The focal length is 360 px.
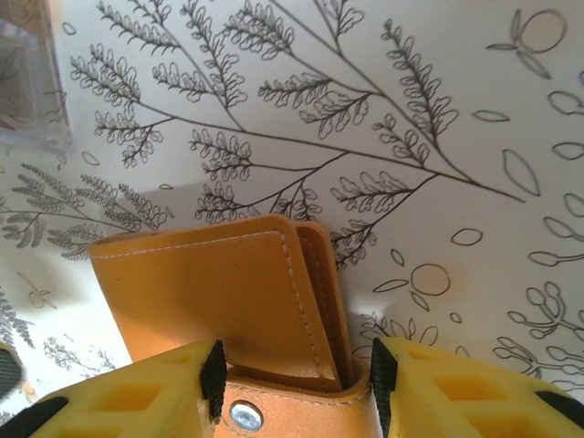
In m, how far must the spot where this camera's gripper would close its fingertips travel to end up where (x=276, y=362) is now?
0.007

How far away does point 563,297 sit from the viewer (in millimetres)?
77

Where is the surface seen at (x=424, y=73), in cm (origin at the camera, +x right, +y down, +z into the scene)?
(2.6, -3.0, 7.2)

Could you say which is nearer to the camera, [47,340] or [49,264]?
[49,264]

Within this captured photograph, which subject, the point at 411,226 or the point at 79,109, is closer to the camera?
the point at 411,226

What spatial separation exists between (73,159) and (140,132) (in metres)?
0.031

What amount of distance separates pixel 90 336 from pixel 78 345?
0.012m

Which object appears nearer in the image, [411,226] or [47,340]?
[411,226]

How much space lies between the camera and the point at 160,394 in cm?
6.5

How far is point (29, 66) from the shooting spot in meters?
0.103

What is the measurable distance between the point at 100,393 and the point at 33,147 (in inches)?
3.78

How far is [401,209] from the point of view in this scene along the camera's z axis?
3.27 inches

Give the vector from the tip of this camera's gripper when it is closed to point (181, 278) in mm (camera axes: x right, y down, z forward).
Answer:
(-31, -20, 0)

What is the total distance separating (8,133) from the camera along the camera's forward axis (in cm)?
10.9

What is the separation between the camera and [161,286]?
9.7 cm

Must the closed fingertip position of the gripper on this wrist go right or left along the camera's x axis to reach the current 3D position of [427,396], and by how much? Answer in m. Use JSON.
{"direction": "right", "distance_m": 0.022}

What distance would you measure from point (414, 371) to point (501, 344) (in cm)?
3.1

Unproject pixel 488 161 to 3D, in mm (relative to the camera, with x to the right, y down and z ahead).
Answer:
(40, -12, 73)

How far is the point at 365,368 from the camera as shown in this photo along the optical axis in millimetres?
92

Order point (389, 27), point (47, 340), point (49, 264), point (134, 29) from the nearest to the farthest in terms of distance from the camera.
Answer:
point (389, 27)
point (134, 29)
point (49, 264)
point (47, 340)

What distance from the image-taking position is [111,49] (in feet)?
0.315

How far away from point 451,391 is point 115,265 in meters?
0.092

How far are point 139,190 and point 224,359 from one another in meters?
0.057

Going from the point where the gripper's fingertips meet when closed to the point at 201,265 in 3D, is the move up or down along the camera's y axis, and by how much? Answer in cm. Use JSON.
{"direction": "up", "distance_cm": 2.4}

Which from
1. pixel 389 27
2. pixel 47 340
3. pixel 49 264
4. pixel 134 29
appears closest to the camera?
pixel 389 27

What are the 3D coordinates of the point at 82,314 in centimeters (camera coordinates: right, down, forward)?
(-8.6, 3.9, 14.4)

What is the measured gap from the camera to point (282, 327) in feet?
0.279
